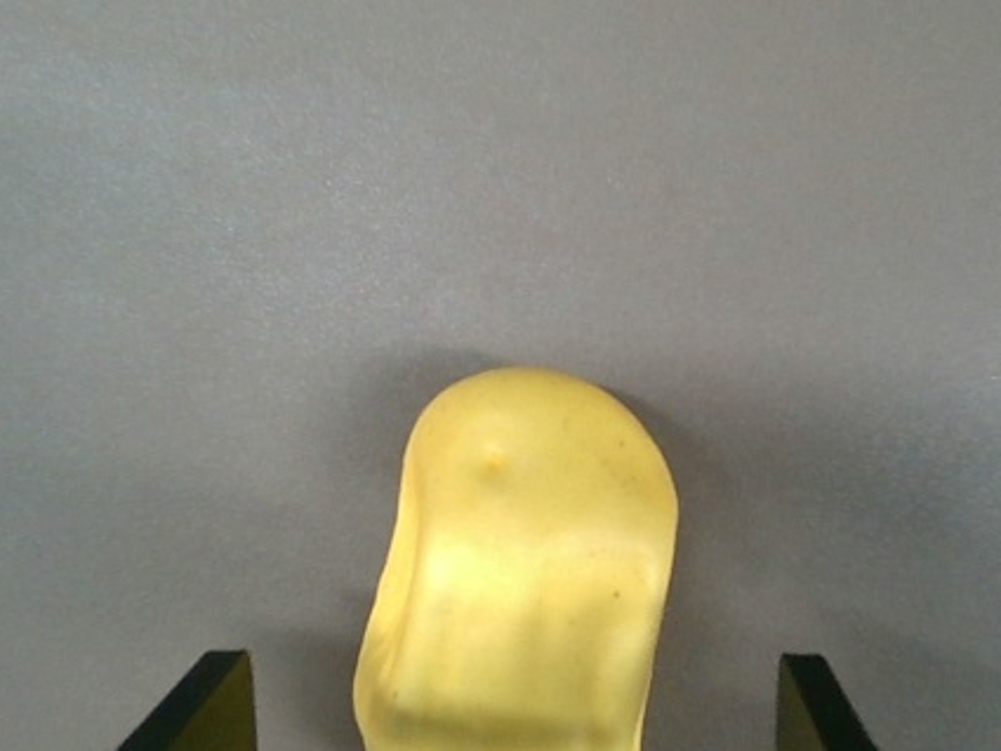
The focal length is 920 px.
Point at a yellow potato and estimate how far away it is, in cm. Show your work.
Location: (502, 683)
Endpoints: (378, 596), (652, 643)
Apparent size = sqrt((652 - 378)^2 + (643 - 596)^2) = 278 px
Actual size ≈ 4.6 cm
Distance from the camera = focal length * actual size / apparent size = 920 * 4.6 / 278 = 15.2 cm
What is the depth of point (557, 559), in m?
0.146
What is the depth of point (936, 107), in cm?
17.6
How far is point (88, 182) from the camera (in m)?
0.178
